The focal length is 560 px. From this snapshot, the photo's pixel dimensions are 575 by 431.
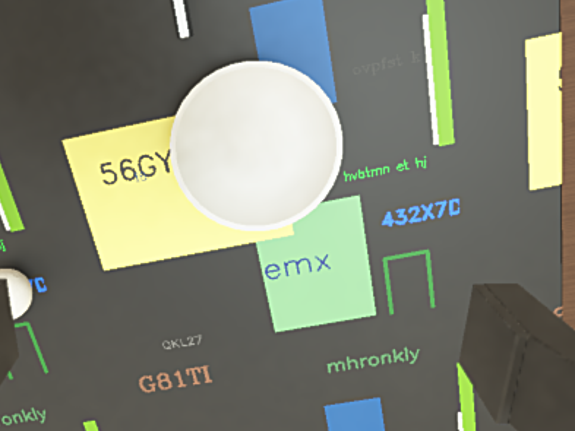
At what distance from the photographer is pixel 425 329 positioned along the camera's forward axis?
0.362 meters

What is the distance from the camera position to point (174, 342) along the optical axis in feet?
1.162

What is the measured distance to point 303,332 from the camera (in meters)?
0.357

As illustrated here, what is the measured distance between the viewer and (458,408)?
38.4cm

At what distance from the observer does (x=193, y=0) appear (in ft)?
0.949

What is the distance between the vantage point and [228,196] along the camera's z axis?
31.6 cm

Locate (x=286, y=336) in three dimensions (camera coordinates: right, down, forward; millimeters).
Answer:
(-1, 78, 358)

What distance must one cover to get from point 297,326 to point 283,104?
140 mm

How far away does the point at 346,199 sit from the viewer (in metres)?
0.330

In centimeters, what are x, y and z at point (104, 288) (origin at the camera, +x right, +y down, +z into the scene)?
(-11.4, 4.6, 33.8)

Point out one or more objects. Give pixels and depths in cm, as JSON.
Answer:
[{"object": "bowl", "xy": [256, 145], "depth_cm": 31.2}]

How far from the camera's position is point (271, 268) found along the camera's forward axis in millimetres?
341

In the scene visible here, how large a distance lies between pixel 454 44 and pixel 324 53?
0.221 ft
